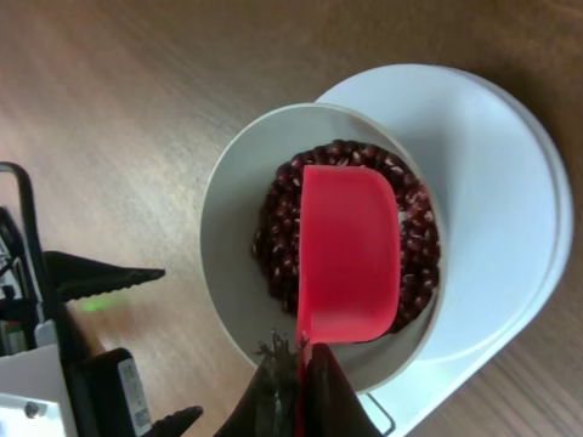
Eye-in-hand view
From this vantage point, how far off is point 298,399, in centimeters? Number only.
7.2
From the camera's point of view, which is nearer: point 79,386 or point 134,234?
point 79,386
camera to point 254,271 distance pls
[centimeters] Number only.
17.9
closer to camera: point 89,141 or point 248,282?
point 248,282
